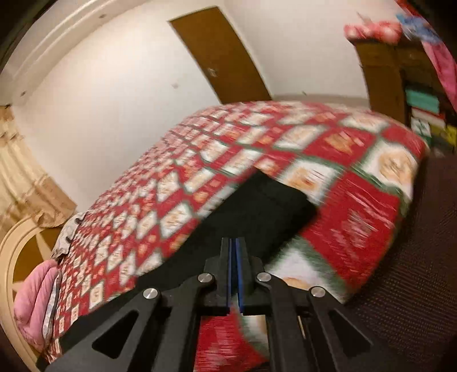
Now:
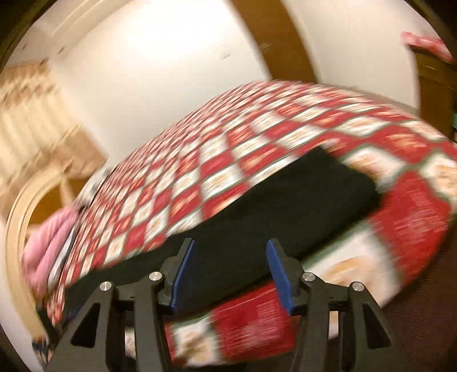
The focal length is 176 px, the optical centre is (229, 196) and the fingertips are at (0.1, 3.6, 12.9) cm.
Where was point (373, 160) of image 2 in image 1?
[309, 171]
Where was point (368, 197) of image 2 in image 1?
[300, 210]
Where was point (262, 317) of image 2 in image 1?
[221, 340]
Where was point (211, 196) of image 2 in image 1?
[169, 234]
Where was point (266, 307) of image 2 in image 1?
[221, 331]
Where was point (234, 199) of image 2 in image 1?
[187, 234]
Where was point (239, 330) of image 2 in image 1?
[203, 353]
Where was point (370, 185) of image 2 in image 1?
[304, 201]
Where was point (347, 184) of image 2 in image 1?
[280, 205]
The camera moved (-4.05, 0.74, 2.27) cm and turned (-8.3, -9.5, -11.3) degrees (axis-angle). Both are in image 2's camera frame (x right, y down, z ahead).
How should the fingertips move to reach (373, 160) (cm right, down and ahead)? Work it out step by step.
Same point in image 1: (309, 171)
Lens distortion: too large to triangulate
Estimated depth ≈ 16.7 cm
Right of the camera ≈ 18.6 cm
Down from the camera ≈ -4.7 cm
Offset = (right, down, depth) - fingertips = (18.6, -4.7, 16.7) - (0.1, 3.6, 12.9) = (18.5, -8.3, 3.8) cm
Would the fingertips close on that exact spot? no
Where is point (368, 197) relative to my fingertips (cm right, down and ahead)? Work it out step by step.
Same point in image 1: (300, 210)
Lens distortion: too large to triangulate
Estimated depth ≈ 13.8 cm
Right of the camera ≈ 14.0 cm
Down from the camera ≈ 0.1 cm
Offset = (right, down, depth) - fingertips = (14.0, 0.1, 13.8) - (0.1, 3.6, 12.9) = (13.9, -3.5, 0.9) cm
Would the fingertips close on that exact spot? no
